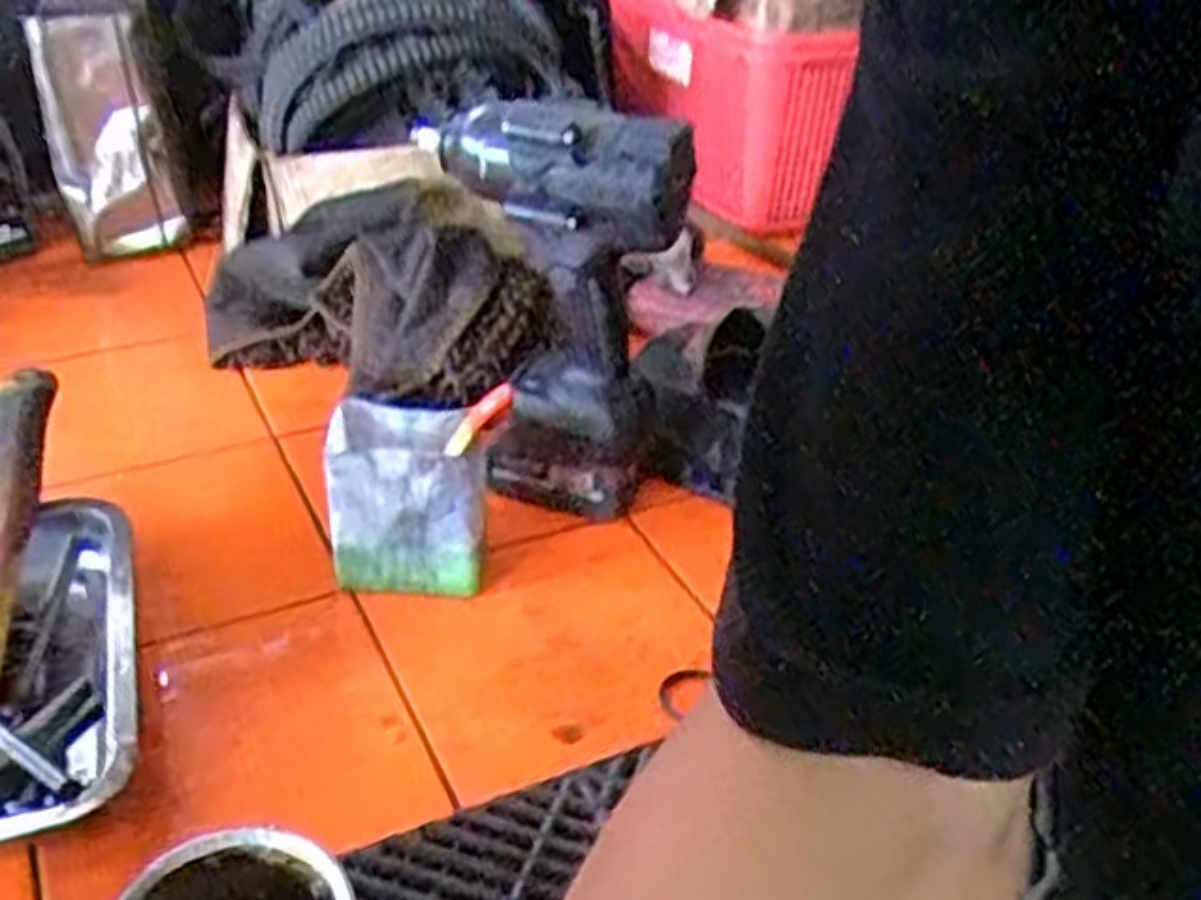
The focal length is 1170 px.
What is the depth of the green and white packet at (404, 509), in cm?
74.7
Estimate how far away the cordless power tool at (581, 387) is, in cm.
79.4
